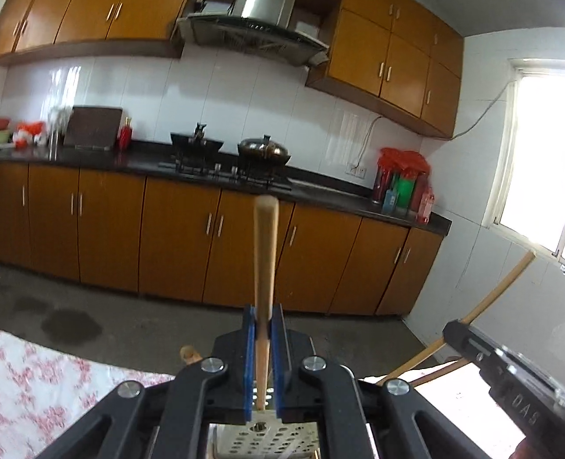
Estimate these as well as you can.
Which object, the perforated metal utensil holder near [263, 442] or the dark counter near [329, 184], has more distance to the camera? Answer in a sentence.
Ranking the perforated metal utensil holder near [263, 442] and the dark counter near [329, 184] by depth, the farther comes out as the dark counter.
